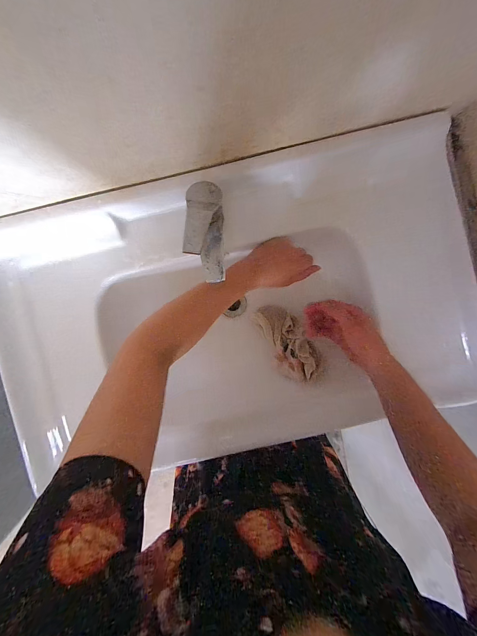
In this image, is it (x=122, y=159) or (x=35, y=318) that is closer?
(x=122, y=159)

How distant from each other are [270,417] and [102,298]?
0.406 m

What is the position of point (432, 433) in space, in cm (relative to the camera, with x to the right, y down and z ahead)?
(25.6, 14.9, 37.2)

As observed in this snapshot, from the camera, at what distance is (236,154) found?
347 millimetres

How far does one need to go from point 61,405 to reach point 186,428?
22.3 centimetres

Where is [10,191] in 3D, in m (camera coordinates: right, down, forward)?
(-0.298, -0.165, 0.301)

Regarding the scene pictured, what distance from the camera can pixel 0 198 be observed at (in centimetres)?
30.8

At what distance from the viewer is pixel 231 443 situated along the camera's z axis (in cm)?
53.9

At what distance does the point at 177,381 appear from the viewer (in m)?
0.517

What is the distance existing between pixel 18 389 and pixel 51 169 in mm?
359

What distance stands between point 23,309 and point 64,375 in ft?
0.449

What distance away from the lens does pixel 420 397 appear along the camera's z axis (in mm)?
383

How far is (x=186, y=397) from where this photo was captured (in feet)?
1.724

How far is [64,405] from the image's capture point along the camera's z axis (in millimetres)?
451

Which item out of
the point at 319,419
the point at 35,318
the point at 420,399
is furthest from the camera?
the point at 319,419

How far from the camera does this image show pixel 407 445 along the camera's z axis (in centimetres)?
39.0

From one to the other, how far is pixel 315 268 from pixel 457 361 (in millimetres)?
286

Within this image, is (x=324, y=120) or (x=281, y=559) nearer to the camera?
(x=281, y=559)

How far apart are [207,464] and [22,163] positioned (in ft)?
2.008

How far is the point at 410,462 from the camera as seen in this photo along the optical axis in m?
0.390

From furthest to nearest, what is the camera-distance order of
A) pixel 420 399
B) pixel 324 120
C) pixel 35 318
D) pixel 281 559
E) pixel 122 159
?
pixel 35 318, pixel 420 399, pixel 324 120, pixel 122 159, pixel 281 559

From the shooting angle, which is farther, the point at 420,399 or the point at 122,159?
the point at 420,399

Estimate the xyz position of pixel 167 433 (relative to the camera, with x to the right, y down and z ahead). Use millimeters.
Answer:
(-131, 206, 490)
